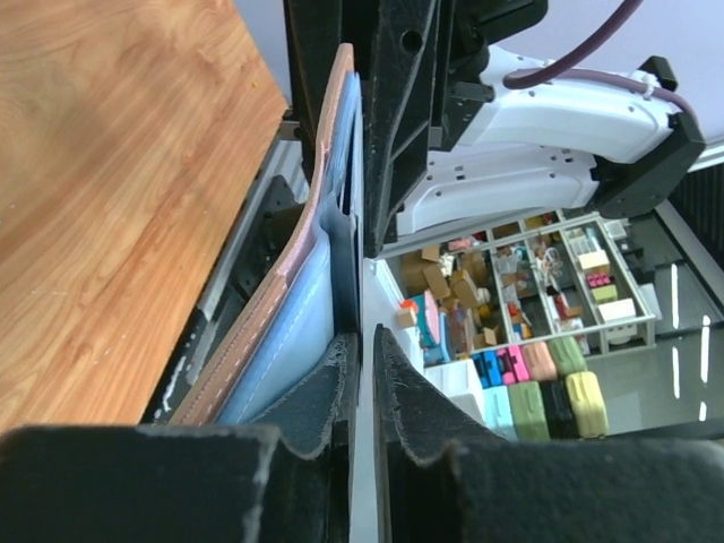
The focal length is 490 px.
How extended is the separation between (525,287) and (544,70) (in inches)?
183.27

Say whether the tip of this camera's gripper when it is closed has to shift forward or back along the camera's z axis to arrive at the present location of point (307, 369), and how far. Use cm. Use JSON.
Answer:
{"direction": "back", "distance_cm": 4.1}

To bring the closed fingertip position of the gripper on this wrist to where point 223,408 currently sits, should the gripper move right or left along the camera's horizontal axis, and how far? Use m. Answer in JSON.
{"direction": "left", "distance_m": 0.026}

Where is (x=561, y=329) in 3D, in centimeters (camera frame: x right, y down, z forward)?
(179.7, 52.5, 434.8)

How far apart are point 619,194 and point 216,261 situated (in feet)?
1.22

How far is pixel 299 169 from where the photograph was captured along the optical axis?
66.6 centimetres

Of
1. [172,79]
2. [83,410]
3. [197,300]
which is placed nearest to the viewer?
[83,410]

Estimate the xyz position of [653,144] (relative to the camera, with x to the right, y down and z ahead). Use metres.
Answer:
(0.242, -0.106, 0.399)

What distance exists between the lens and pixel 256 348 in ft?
0.30

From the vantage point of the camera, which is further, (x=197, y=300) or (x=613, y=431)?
(x=613, y=431)

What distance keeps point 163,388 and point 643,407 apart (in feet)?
15.83

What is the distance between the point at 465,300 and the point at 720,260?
2443 millimetres

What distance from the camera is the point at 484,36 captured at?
0.984ft

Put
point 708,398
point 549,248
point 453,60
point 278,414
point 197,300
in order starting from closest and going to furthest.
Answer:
point 278,414, point 453,60, point 197,300, point 708,398, point 549,248

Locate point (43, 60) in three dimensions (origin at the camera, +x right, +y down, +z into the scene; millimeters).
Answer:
(-205, -136, 317)

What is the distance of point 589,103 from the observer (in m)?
0.36

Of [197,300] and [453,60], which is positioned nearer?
[453,60]

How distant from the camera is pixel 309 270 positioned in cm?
10.7

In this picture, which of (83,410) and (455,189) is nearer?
(83,410)

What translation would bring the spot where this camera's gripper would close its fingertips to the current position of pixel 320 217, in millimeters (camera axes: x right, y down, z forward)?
(-11, -31, -36)

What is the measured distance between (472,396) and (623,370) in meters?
1.71

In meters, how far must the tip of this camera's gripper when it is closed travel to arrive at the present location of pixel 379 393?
0.06

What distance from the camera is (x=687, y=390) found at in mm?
4184

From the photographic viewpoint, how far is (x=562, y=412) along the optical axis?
13.123 ft

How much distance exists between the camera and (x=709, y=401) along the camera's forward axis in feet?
13.44

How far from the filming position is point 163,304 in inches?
14.19

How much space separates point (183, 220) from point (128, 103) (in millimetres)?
98
